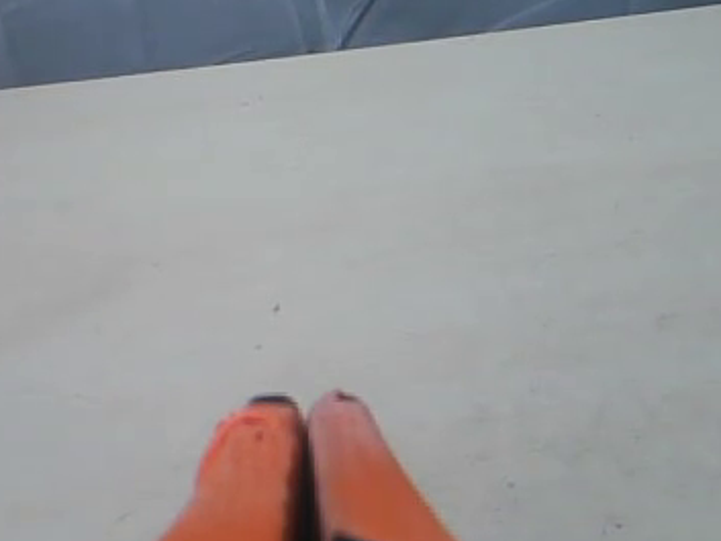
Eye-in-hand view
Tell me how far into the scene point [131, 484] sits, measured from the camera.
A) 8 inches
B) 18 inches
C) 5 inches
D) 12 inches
B)
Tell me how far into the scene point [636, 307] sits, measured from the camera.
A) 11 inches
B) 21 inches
B)
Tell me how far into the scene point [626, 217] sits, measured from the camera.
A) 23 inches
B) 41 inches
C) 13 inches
A)
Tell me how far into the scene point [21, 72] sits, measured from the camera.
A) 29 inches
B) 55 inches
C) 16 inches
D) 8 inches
A)
